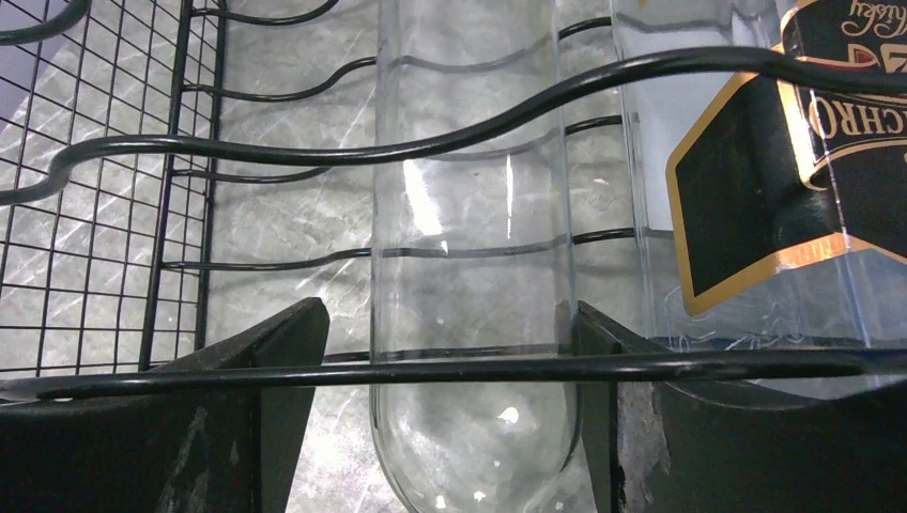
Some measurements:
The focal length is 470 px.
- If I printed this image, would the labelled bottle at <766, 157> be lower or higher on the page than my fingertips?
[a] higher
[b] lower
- [a] higher
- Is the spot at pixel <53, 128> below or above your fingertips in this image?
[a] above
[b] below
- [a] above
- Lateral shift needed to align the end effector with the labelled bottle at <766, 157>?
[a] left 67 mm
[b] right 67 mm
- [b] right 67 mm
